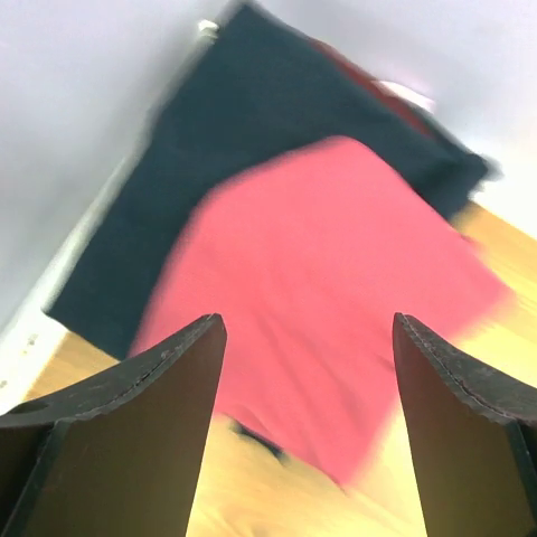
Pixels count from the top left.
How far is the red cloth at (316, 245) from the end of the gripper fingers? (Unit: cm) A rough figure will do. Don't use digits. -> fourteen centimetres
